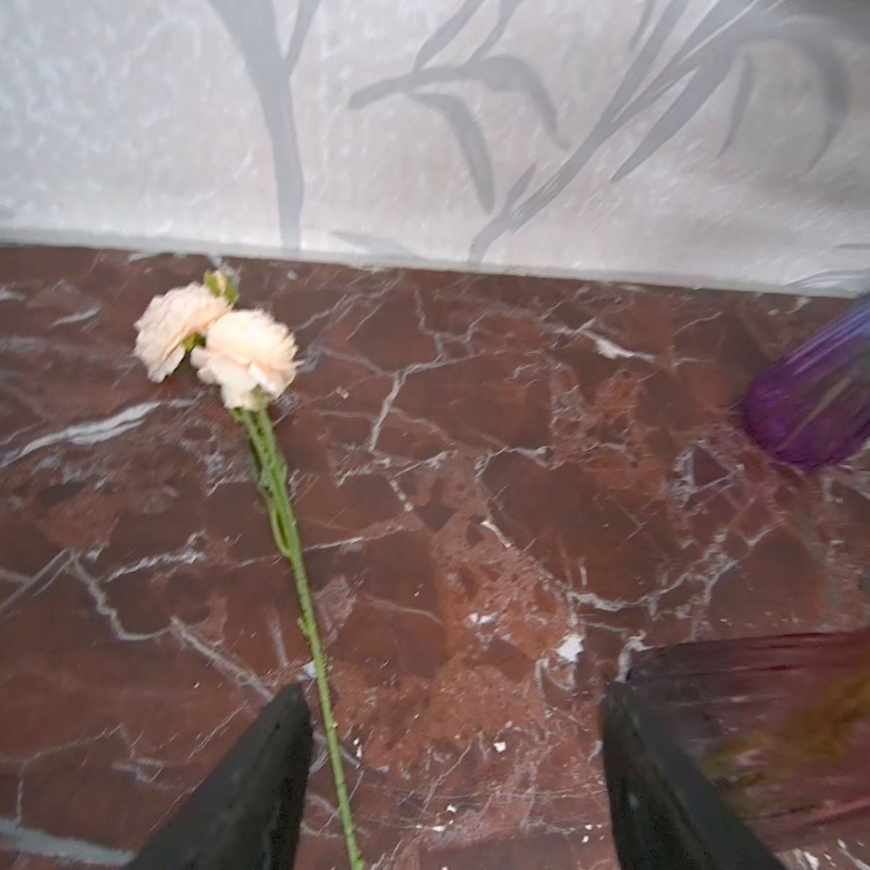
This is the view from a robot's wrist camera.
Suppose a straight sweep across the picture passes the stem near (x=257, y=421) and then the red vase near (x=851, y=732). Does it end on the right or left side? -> Right.
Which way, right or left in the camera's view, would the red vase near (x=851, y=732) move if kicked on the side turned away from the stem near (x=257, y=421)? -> Left.
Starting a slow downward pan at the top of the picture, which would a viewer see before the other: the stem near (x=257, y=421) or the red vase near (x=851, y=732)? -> The stem.
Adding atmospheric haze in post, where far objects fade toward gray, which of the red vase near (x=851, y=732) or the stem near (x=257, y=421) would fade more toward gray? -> The stem.
